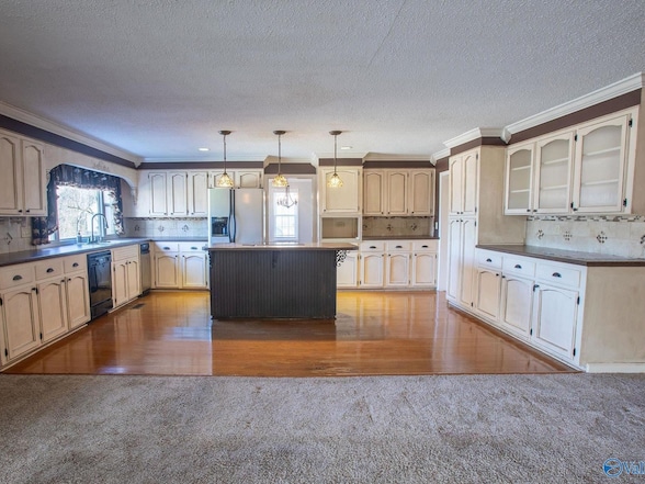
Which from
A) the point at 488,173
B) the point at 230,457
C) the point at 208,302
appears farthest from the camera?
the point at 208,302

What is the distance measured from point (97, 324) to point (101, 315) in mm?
309

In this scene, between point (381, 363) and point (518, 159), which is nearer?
point (381, 363)

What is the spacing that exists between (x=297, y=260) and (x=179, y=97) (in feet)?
7.01

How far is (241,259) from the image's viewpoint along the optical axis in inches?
161

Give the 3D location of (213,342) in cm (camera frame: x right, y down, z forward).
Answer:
(-112, 103, 338)

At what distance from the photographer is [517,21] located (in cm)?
180

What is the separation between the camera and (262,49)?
2.13m

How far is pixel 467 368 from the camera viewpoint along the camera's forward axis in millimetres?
2792

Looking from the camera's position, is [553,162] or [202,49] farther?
[553,162]

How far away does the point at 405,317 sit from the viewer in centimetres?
421

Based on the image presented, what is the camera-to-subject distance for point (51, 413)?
216 cm

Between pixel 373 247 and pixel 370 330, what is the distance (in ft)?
7.32

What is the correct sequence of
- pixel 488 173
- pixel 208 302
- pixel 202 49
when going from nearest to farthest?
1. pixel 202 49
2. pixel 488 173
3. pixel 208 302

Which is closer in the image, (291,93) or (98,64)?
(98,64)

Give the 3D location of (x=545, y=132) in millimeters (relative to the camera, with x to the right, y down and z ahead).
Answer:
(2360, -1159, 3471)

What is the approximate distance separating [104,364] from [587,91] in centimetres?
476

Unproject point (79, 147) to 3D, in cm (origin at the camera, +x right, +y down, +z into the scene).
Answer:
(-322, -125, 439)

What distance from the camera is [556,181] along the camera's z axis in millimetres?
3396

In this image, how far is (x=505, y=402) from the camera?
2275 millimetres

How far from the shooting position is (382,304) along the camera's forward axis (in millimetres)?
4853

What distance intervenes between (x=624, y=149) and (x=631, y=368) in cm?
180

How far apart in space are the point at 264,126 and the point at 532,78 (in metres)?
2.71
